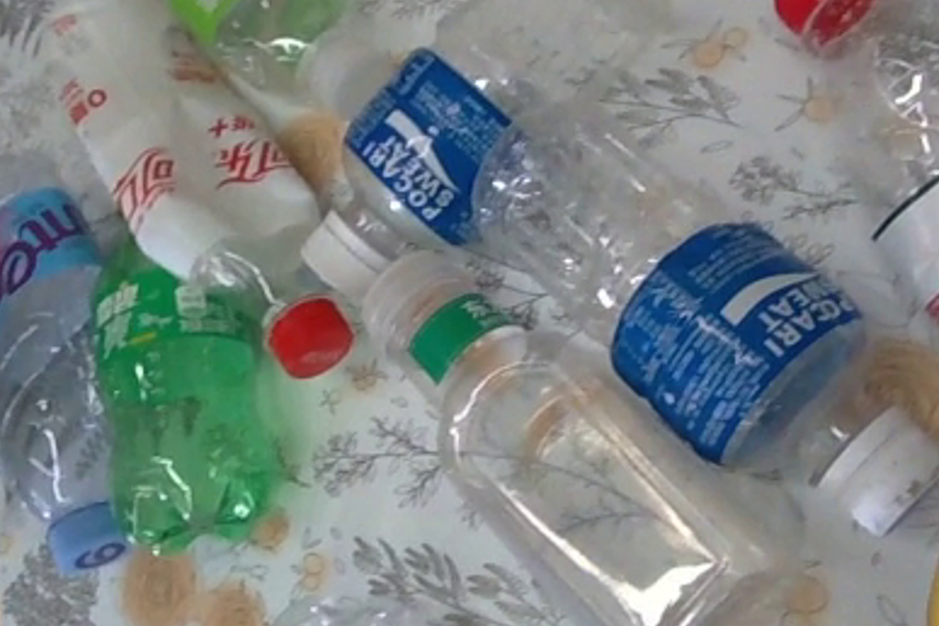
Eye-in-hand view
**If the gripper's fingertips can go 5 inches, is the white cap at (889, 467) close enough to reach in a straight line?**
no

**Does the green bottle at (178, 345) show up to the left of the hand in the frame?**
yes

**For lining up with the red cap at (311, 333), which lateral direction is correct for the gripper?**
left

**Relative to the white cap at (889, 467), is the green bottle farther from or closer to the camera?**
farther

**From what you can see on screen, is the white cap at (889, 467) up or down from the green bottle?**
down

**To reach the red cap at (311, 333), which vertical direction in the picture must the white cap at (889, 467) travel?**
up

